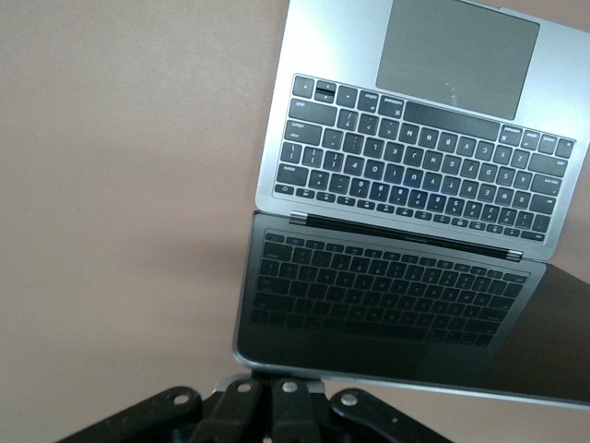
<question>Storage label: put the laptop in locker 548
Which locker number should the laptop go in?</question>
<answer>The laptop should go in locker 548.</answer>
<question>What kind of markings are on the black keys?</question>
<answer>The keys have small, light-coloured letters and symbols on them.</answer>
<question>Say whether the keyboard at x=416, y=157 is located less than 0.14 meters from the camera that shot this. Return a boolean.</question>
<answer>false</answer>
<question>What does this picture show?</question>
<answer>It shows an open laptop resting on a tan surface, with part of a black gripper in front of the camera.</answer>
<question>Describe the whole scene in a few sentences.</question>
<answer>An open silver laptop with black keys lies on a plain tan surface, appearing upside down in the view. Its dark, glossy screen reflects the keys. Black gripper parts with round metal fasteners show along the bottom edge.</answer>
